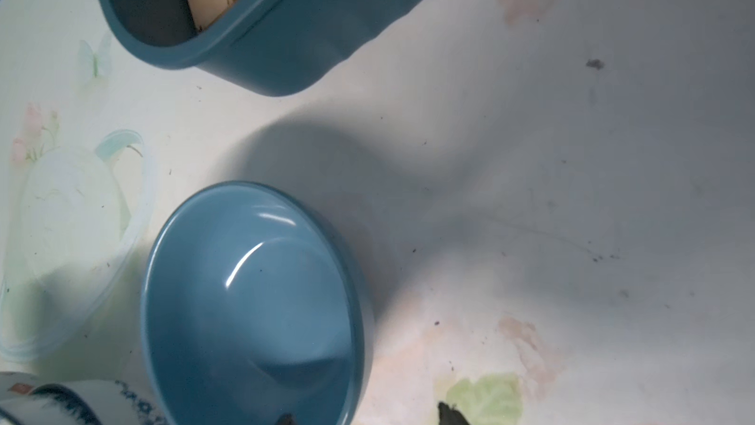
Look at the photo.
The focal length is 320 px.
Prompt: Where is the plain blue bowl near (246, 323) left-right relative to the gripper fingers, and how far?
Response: Left 64 millimeters

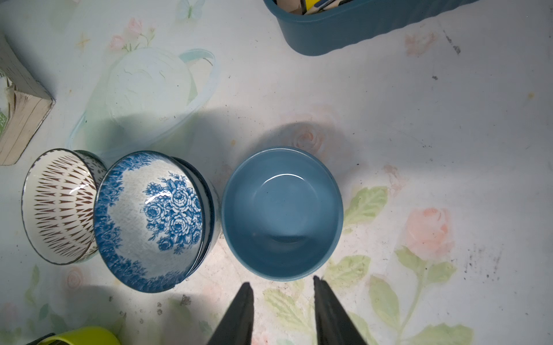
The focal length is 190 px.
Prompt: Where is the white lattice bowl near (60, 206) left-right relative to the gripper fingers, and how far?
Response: Left 265 millimeters

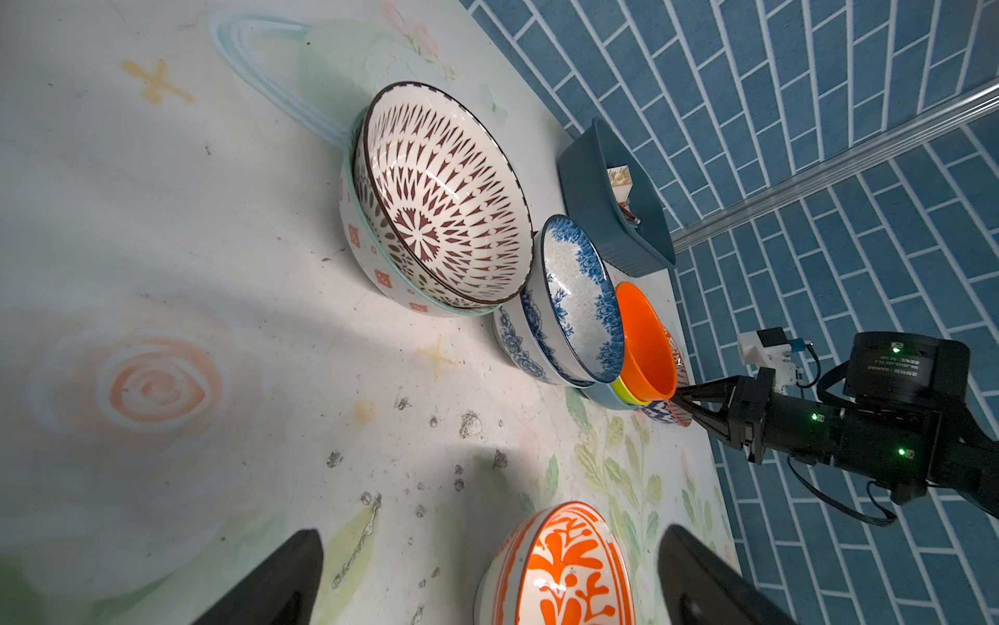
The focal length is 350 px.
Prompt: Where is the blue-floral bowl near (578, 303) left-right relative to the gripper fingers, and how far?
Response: Right 81 millimeters

